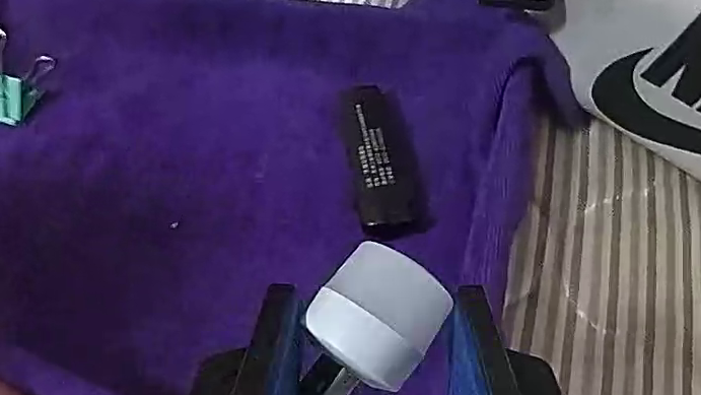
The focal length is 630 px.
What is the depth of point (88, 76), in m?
0.329
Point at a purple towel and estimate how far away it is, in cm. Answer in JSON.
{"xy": [89, 249], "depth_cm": 25.3}
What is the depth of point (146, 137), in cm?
29.3
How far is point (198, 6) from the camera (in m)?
0.314
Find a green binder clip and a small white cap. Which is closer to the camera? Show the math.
Green binder clip: at (5, 97), depth ≈ 30.6 cm
Small white cap: at (376, 317), depth ≈ 10.6 cm
Compare the depths: 10.6 < 30.6
Answer: small white cap
